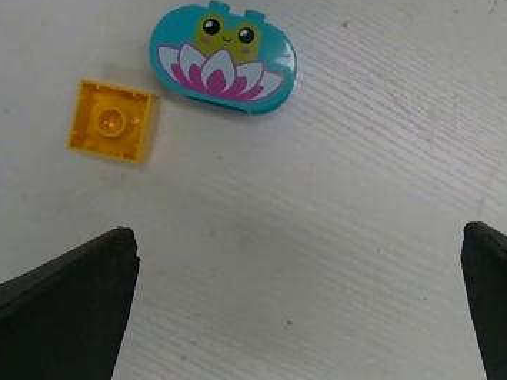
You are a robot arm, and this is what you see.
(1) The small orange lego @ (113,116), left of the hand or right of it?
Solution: Left
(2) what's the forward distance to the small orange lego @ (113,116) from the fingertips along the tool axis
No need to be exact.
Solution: 10 cm
